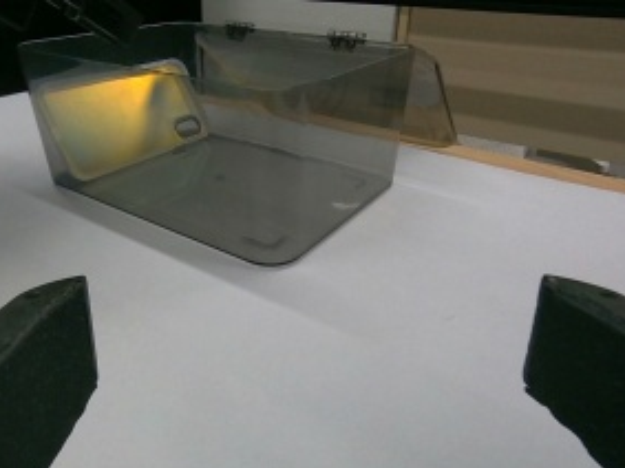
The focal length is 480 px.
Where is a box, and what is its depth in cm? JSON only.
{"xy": [219, 126], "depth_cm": 24.1}
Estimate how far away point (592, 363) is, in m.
0.079
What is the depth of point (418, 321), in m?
0.234
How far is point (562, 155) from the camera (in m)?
1.312
